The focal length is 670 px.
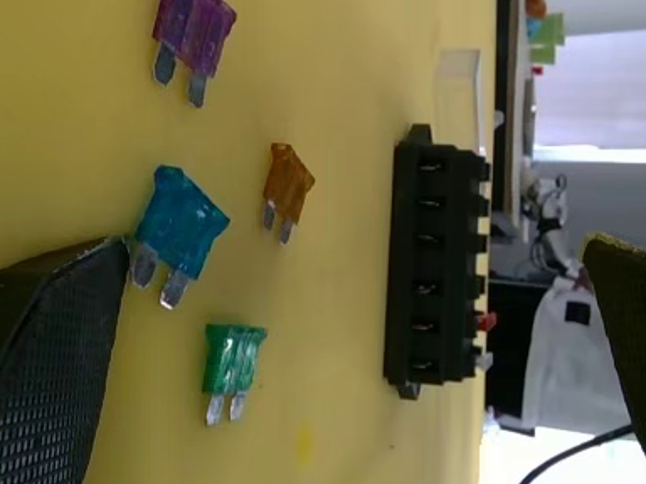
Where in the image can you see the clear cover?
(460, 99)

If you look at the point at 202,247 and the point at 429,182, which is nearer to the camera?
the point at 202,247

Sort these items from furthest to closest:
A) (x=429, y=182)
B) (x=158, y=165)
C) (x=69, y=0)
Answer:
1. (x=429, y=182)
2. (x=158, y=165)
3. (x=69, y=0)

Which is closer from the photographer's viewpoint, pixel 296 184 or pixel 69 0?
pixel 69 0

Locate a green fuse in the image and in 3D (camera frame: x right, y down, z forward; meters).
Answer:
[232, 363], at (-0.018, 0.023, 0.128)

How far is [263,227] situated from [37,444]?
0.084 meters

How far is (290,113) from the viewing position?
15.5cm

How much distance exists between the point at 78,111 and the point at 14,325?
1.37 inches

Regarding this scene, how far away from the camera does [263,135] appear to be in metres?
0.142

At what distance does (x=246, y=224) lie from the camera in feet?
0.447

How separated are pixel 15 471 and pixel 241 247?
0.077m

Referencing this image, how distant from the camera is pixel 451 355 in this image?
26.0 cm

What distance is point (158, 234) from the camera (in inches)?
4.08

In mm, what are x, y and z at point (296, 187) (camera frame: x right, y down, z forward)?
(-7, -13, 155)

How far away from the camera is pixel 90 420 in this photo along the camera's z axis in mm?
80

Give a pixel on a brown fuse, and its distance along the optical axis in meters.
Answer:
(286, 185), 0.151 meters

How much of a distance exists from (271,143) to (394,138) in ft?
0.406

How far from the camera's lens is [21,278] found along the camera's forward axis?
0.069 m

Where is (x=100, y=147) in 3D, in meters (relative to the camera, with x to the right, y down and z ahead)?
(-0.032, -0.014, 0.091)

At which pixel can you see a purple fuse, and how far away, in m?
(190, 21), 0.105 m

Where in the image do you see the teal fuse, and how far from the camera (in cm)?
(177, 231), 10.7 cm

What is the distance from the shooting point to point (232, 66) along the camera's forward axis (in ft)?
0.413
